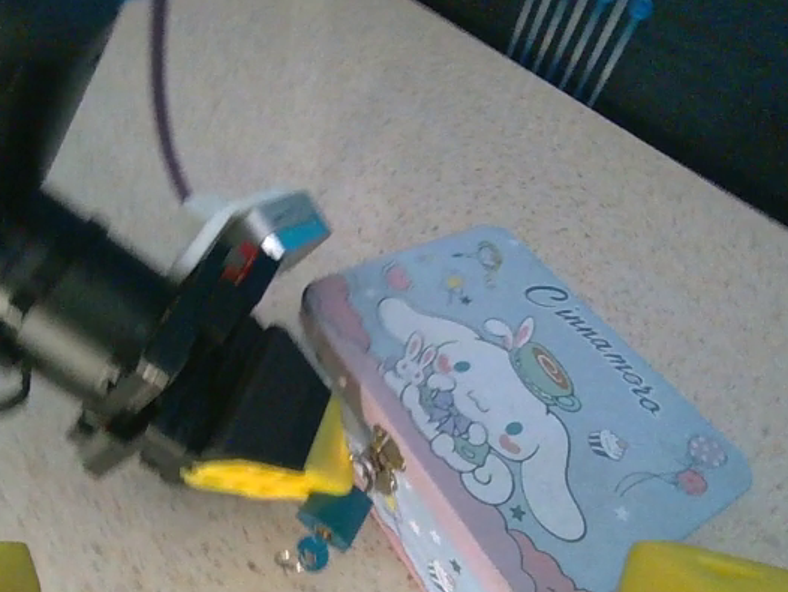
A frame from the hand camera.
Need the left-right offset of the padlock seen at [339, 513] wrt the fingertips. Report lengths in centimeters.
Right: 0.6 cm.
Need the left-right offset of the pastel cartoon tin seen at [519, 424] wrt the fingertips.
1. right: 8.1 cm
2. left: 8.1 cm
1. right: 8.1 cm
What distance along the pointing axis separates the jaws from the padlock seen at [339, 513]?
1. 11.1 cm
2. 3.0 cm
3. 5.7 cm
1. 11.1 cm
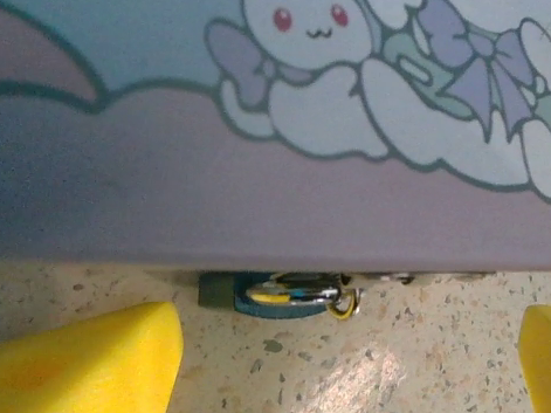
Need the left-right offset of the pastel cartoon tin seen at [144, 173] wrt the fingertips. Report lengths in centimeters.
Left: 1.5 cm.
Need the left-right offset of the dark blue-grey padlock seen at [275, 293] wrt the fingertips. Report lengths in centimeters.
Left: 1.5 cm.
